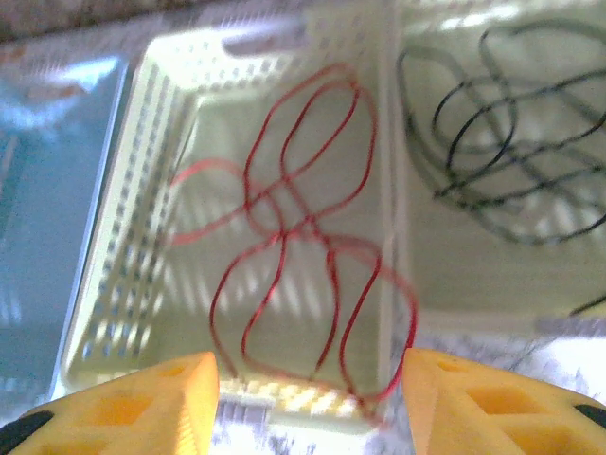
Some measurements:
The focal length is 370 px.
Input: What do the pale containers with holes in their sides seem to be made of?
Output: They seem to be made of plastic.
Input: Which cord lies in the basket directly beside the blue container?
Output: The red cord lies in the basket beside the blue container.
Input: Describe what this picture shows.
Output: Two pale baskets, one holding a tangled red cord and the other a dark cord, sit beside a blue container, with a pair of yellow-orange gripper fingers at the bottom edge.
Input: What distance is there between the cream basket near column 133, row 218 and the spot at pixel column 464, row 87? Tell me briefly.
Output: Approximately 300mm.
